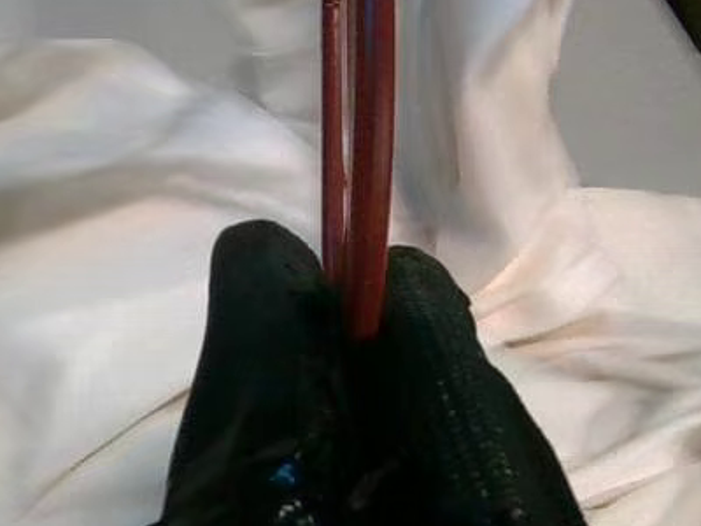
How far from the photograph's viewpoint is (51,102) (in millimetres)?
204

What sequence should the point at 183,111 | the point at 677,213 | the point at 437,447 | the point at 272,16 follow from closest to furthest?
the point at 437,447 < the point at 183,111 < the point at 272,16 < the point at 677,213

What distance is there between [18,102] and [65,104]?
0.046ft

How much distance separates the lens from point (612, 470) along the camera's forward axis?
0.680 ft

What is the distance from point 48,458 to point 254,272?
0.116 meters

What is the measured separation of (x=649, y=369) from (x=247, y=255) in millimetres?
205

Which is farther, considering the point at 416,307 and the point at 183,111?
the point at 183,111

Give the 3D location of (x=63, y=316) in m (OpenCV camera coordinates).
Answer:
(-0.072, 0.014, 0.174)

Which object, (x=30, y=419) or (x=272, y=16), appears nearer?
(x=30, y=419)

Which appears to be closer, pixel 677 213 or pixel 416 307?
pixel 416 307

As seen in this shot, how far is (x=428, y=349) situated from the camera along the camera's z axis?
0.071 meters

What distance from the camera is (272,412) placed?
62 millimetres

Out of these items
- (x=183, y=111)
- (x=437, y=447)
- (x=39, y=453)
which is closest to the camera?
(x=437, y=447)

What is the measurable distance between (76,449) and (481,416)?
13.0cm

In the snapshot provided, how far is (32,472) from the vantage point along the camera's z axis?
0.538 feet

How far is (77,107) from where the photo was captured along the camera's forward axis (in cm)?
20.9

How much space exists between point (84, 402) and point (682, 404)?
17.8cm

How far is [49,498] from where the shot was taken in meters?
0.163

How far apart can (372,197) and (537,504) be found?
3.2cm

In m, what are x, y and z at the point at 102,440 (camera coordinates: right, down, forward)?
(-0.059, 0.042, 0.167)

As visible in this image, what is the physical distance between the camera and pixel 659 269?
42.5 cm

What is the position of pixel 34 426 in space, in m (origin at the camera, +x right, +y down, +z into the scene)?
(-0.076, 0.039, 0.166)

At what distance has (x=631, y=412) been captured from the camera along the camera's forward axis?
23.1 cm
